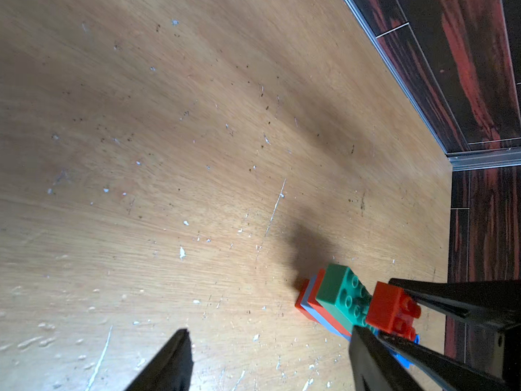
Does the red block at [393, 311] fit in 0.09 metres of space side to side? Yes
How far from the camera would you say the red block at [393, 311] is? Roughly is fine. The z-distance from the camera to the red block at [393, 311] is 18 centimetres.
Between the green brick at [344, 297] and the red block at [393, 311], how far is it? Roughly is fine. The distance separating the red block at [393, 311] and the green brick at [344, 297] is roughly 3 centimetres.
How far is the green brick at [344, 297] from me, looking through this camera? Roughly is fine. Measured from the camera, the green brick at [344, 297] is 19 centimetres away.
